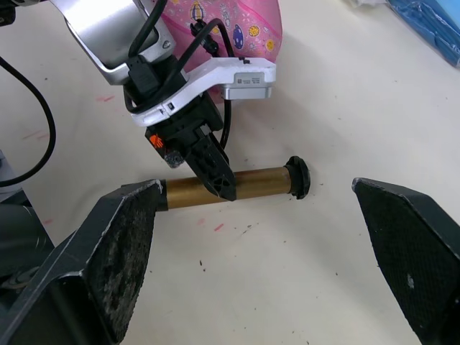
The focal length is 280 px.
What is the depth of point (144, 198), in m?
0.09
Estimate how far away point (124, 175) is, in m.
0.31
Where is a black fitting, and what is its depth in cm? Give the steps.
Position in the image: (296, 165)
Endpoints: (294, 156), (302, 198)
Apparent size = √((302 − 294)² + (198 − 156)²) = 43 px
Real size ≈ 4.7 cm
Depth = focal length × real size / apparent size = 280 × 4.7 / 43 = 30.6 cm
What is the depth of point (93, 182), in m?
0.30
